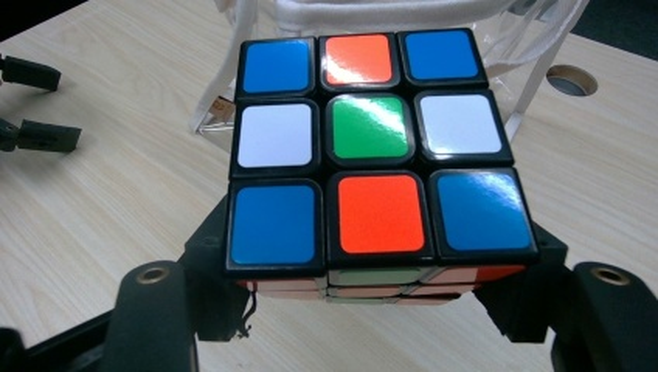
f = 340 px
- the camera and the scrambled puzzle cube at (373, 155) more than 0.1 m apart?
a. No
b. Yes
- a. No
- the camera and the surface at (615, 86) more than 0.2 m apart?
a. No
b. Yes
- b. Yes
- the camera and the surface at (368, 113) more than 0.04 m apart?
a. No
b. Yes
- b. Yes
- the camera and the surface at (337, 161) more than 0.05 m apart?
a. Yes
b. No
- a. Yes
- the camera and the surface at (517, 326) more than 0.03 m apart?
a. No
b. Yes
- b. Yes
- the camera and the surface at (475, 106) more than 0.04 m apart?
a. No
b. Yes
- b. Yes
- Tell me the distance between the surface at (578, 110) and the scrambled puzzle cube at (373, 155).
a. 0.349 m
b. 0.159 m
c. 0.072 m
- a. 0.349 m
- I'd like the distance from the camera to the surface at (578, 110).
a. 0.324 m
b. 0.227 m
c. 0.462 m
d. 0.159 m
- a. 0.324 m
